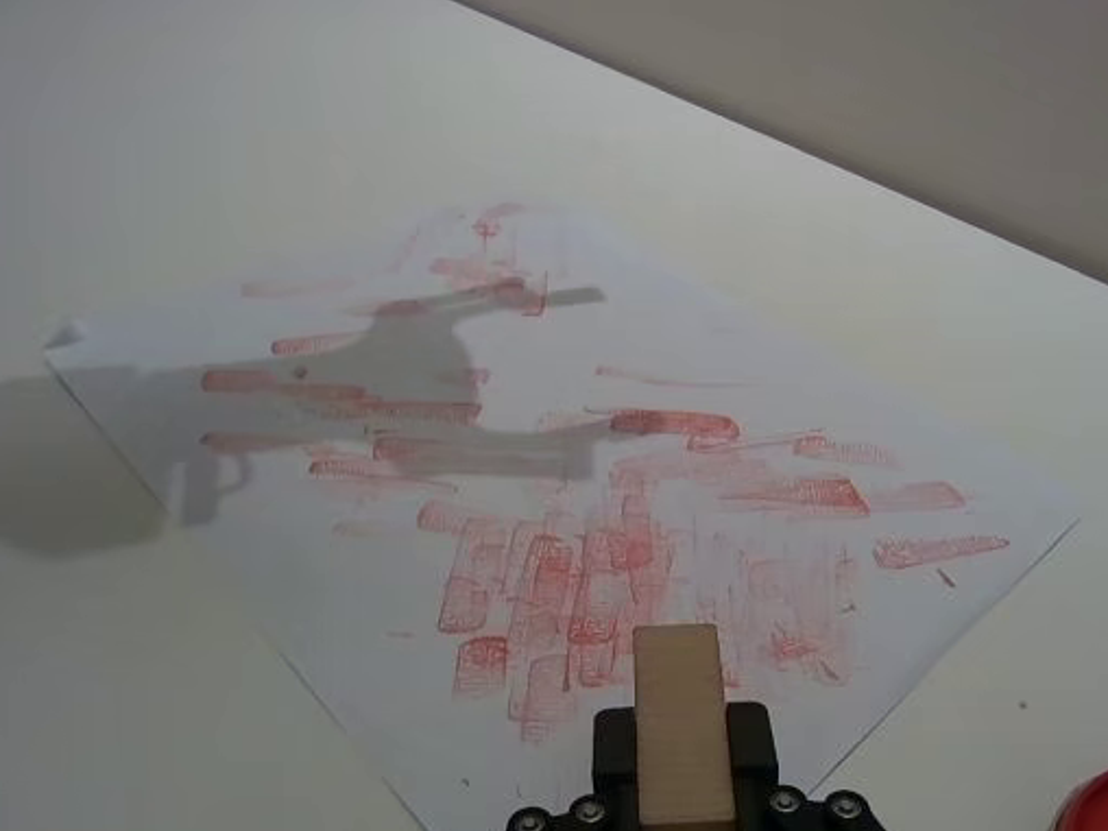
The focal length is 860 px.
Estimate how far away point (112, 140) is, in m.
0.402
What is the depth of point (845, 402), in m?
0.290
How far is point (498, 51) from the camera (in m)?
0.515
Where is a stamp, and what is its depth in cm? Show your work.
Location: (677, 694)
Opposite edges: (634, 764), (728, 760)
Size in pixels = √((728 − 634)² + (764 − 760)²) = 94 px
Physical size ≈ 1.7 cm
Depth = focal length × physical size / size in pixels = 860 × 1.7 / 94 = 15.6 cm
